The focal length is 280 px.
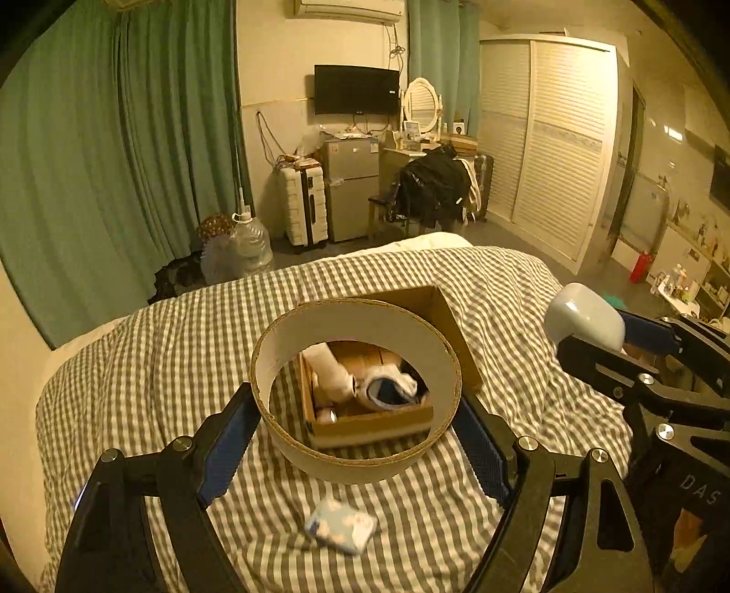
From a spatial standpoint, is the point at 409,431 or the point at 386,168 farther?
the point at 386,168

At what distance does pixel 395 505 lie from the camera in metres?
0.287

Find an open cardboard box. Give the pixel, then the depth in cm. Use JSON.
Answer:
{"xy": [365, 422], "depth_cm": 28.8}

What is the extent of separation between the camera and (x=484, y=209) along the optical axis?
246.9 cm

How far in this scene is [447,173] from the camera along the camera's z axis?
1.253m

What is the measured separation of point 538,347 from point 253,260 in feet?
5.206

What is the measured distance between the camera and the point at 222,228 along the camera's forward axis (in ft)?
6.376

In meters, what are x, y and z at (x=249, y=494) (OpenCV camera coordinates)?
(-0.137, 0.238, 0.293)

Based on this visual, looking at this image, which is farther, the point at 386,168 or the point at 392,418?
the point at 386,168

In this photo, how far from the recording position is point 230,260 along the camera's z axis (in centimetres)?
165.6

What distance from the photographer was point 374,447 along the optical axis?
352mm

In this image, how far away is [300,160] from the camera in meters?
1.735

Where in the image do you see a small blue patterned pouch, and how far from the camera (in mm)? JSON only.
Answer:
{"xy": [341, 524], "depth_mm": 254}

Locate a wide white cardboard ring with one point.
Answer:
(355, 465)

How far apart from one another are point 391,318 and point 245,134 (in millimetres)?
2215

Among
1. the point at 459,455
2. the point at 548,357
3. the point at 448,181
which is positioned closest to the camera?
the point at 459,455

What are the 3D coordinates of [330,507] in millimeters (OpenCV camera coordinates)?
(-28, 231, 274)

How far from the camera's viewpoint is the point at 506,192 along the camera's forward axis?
2258mm

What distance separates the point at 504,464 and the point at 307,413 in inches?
9.86
